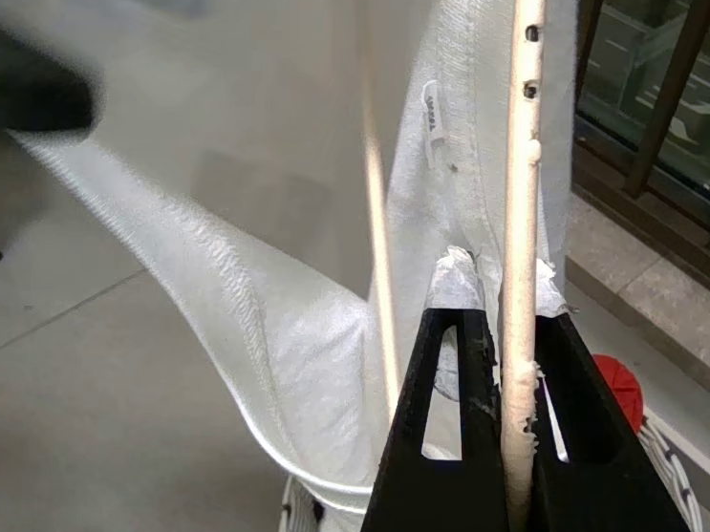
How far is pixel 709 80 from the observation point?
0.633 metres

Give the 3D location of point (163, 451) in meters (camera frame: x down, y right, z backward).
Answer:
(0.270, -0.274, -0.929)

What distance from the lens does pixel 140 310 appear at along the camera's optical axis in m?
1.080

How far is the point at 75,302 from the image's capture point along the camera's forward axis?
3.671 ft

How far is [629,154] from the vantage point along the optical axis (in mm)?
767

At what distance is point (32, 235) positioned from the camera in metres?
1.228

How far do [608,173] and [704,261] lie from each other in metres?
0.177

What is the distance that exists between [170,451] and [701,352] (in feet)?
2.398

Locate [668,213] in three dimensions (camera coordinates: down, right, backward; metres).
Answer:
(-0.066, 0.389, -0.725)

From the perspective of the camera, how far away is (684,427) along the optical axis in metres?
0.729

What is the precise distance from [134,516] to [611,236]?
0.753 m

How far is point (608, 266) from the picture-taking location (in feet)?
2.431

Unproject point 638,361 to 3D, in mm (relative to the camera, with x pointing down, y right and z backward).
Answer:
(121, 360, -738)

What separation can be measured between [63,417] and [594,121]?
2.932 ft

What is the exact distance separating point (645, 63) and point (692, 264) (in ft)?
0.803

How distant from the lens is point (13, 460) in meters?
0.972

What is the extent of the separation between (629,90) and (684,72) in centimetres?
9.8

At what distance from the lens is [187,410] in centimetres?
95.8
